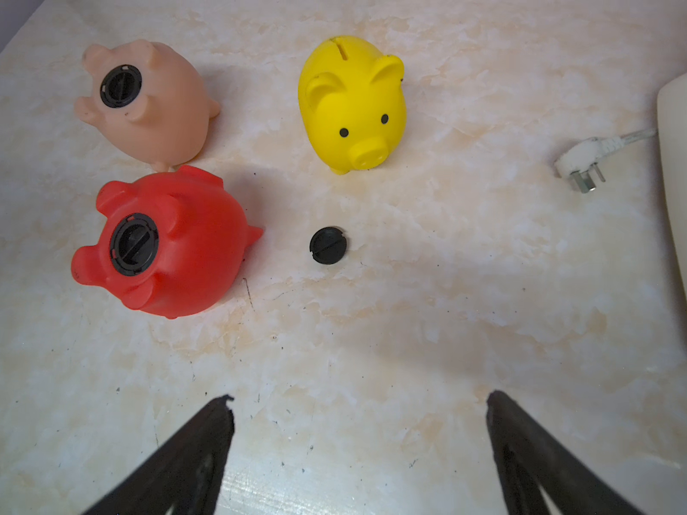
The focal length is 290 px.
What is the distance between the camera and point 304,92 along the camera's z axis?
0.253 meters

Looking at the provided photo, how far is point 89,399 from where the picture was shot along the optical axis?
291 millimetres

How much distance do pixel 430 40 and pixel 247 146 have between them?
0.893ft

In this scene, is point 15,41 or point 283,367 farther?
point 15,41

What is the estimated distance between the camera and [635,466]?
7.98 inches

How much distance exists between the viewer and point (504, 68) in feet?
1.094

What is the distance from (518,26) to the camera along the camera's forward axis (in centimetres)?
35.1

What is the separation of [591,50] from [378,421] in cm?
45.2

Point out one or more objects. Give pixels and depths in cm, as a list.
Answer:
- yellow pig (354,89): 22.8 cm
- red pig (210,254): 23.1 cm
- peach-pink pig (165,128): 29.2 cm
- marble-look table (402,347): 25.6 cm

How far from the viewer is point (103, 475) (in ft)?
0.874

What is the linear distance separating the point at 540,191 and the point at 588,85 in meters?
0.146

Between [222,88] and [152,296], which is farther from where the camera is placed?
[222,88]

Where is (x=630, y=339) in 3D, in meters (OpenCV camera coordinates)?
(0.235, 0.062, 0.226)

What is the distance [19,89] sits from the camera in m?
0.476

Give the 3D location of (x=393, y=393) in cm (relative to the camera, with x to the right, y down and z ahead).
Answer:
(4.3, 10.7, 24.6)

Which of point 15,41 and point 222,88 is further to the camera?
point 15,41

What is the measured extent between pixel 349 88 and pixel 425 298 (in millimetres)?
181

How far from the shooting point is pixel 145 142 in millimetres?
294
